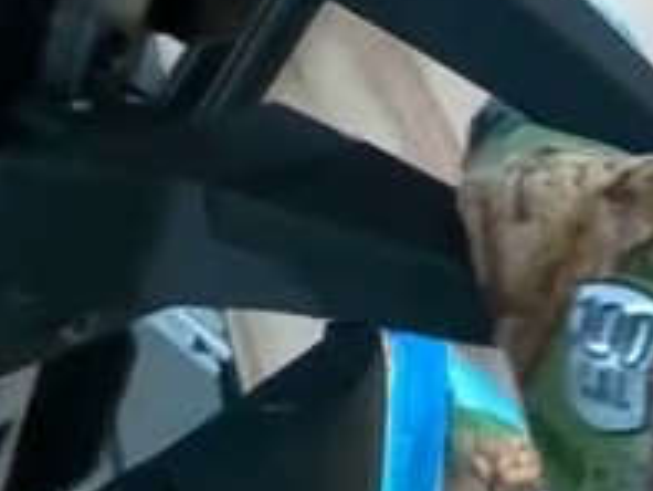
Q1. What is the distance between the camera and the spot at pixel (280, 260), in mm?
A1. 122

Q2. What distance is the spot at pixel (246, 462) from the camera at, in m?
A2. 0.078

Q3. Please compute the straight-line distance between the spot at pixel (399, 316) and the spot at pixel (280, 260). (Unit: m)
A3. 0.015

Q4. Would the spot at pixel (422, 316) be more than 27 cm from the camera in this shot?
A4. no

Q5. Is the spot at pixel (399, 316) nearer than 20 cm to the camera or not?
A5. yes

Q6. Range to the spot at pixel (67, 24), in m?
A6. 0.134

